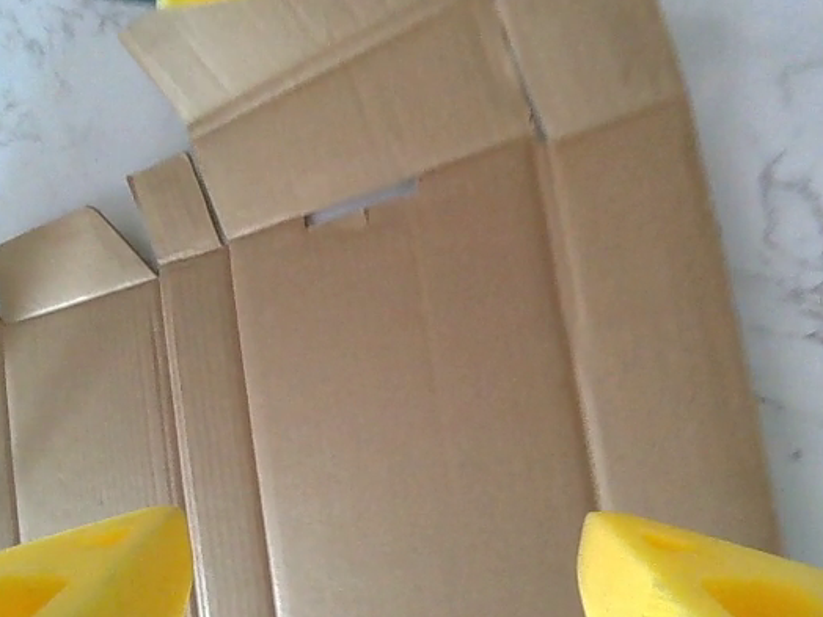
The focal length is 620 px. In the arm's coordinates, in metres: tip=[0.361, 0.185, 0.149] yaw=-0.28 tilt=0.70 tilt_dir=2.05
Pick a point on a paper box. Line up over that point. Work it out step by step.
Paper box: at (412, 390)
Where the gripper would land: (588, 425)
Offset right in the picture ≈ -0.069 m
Offset up in the picture ≈ 0.009 m
Picture right, in the arm's axes = (cos(yaw), sin(yaw)) = (cos(-0.28), sin(-0.28)) = (0.961, -0.276)
Picture up, in the arm's axes = (-sin(yaw), cos(yaw)) = (0.276, 0.961)
Move = offset right × picture right + offset up × picture up = -0.069 × (0.961, -0.276) + 0.009 × (0.276, 0.961) = (-0.064, 0.028) m
Goal = tip + move = (0.361, 0.185) + (-0.064, 0.028) = (0.297, 0.213) m
Length of the move = √((-0.064)² + 0.028²) = 0.070 m
Already lined up (within 0.02 m)? 0.070 ≥ 0.02, so no
